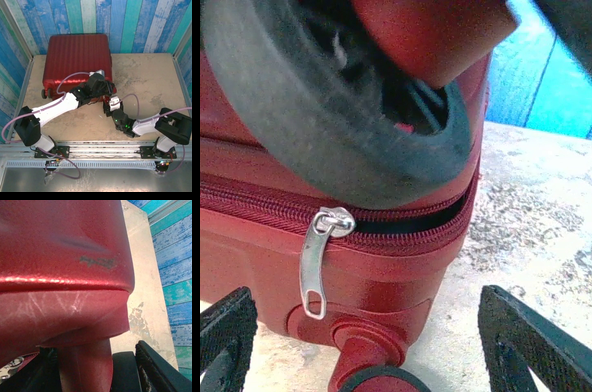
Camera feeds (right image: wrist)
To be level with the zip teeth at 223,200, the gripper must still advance 1.9 inches.
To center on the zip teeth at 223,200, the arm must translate left.
